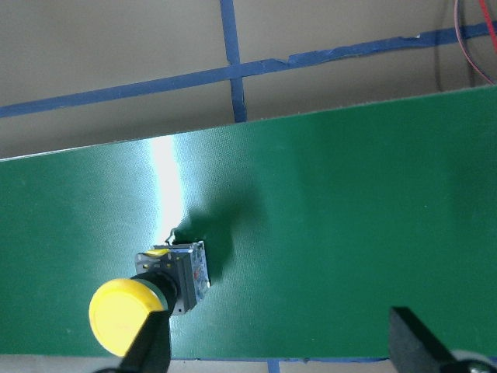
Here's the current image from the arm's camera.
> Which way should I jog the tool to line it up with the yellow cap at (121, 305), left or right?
Pretty sure it's left.
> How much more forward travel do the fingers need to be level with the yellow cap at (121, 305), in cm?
The yellow cap at (121, 305) is 2.4 cm ahead.
